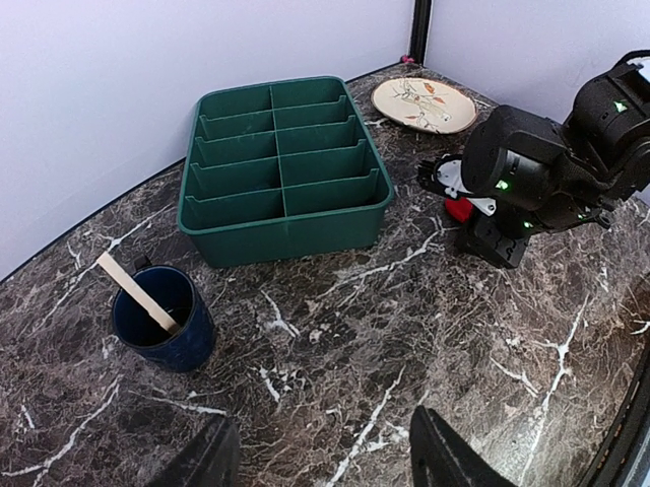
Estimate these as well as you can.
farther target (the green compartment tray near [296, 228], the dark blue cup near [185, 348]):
the green compartment tray
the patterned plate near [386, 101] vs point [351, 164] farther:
the patterned plate near [386, 101]
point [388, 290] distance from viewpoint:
38.8cm
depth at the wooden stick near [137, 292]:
30.7cm
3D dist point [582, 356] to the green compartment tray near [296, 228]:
37.0cm
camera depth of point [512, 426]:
28.2cm
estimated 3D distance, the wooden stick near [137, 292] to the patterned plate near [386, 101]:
52.6cm
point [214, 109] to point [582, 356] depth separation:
21.3cm
